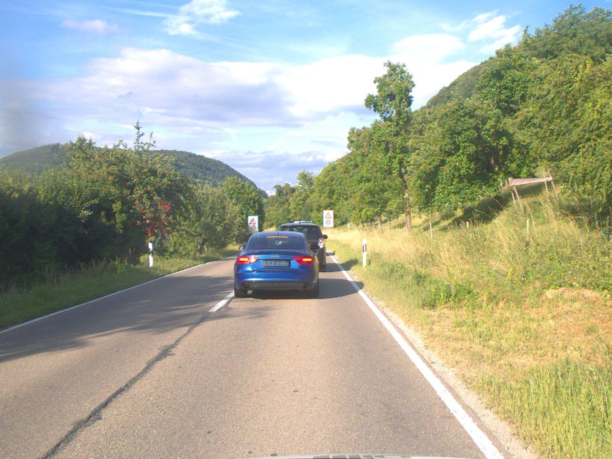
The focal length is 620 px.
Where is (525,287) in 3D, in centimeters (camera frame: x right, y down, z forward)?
(430, 107, 1196)

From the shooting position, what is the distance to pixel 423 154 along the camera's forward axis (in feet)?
106

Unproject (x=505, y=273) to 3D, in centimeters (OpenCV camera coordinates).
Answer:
(412, 86, 1262)

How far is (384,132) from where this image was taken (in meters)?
35.5

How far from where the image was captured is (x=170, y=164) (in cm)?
3282

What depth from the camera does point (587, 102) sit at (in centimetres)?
1662

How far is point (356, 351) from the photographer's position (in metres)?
7.58

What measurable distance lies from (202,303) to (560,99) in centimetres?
1114

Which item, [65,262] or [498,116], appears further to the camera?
[498,116]

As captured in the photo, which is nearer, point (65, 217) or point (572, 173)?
point (572, 173)

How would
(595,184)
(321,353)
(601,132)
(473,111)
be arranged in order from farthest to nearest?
(473,111) → (601,132) → (595,184) → (321,353)

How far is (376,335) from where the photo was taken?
8.67 metres

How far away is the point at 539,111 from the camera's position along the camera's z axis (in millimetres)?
18044

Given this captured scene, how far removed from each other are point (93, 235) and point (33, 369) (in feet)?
61.7

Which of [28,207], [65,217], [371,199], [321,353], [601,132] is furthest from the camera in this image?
[371,199]

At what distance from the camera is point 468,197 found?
29784mm

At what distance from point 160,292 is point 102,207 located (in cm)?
1180

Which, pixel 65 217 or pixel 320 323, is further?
pixel 65 217

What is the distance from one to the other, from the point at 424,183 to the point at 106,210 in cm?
1547

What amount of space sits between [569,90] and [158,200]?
70.4 feet

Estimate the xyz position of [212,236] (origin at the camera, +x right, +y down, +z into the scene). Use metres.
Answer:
(-8.30, 0.56, 55.36)

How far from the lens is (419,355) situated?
7385 mm

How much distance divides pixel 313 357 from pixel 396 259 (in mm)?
12574
